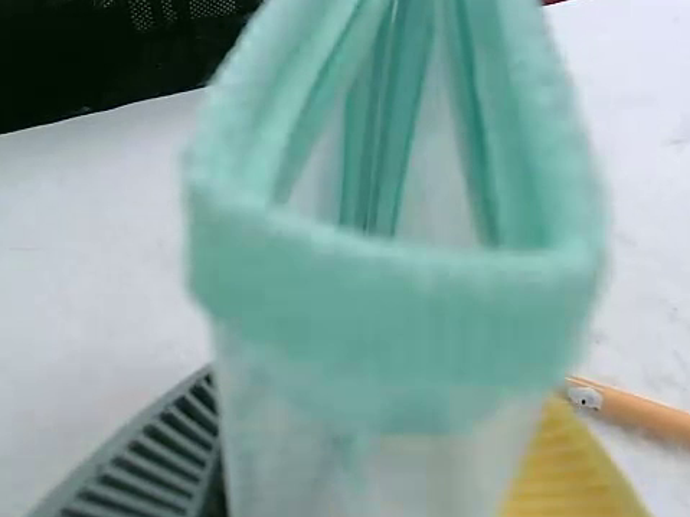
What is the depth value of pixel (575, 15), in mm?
562 mm
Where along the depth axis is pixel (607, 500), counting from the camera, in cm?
11.9 cm
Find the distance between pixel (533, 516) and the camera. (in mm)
116 mm
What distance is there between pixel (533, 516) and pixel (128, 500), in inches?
2.7 in
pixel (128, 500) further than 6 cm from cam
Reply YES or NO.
YES
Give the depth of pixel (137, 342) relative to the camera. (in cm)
30.3 cm
